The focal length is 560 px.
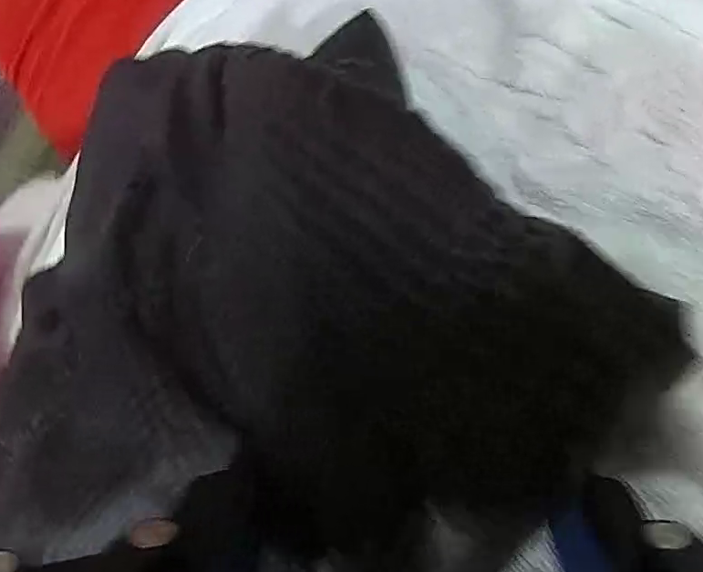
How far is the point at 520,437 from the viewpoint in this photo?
0.104 metres

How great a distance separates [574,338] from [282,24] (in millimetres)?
289

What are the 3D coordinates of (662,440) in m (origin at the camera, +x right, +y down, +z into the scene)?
(0.064, 0.033, 0.101)

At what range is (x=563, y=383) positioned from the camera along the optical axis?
103 millimetres

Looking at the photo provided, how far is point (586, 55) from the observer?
0.486 ft

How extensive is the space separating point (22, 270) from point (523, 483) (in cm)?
61.2

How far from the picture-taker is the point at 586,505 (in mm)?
85

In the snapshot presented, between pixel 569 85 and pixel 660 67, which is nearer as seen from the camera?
pixel 660 67

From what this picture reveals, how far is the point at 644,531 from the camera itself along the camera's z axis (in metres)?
0.073

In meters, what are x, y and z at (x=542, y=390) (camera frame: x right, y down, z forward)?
(0.037, 0.021, 0.105)

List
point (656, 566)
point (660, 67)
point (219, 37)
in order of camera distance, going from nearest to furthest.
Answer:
point (656, 566) < point (660, 67) < point (219, 37)

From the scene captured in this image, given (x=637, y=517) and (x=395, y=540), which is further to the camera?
(x=395, y=540)

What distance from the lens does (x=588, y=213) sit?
13.4cm

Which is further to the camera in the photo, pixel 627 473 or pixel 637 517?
pixel 627 473

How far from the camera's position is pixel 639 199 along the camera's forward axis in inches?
4.89

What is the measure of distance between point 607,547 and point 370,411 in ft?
0.194

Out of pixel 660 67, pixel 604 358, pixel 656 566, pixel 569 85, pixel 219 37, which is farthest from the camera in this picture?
pixel 219 37

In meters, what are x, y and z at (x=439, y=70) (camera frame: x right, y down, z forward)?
(0.032, -0.081, 0.198)

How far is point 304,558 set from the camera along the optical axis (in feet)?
0.376

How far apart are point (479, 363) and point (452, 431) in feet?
0.049

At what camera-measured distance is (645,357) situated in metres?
0.099

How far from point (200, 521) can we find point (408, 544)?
0.162ft

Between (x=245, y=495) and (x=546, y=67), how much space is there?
0.149 meters
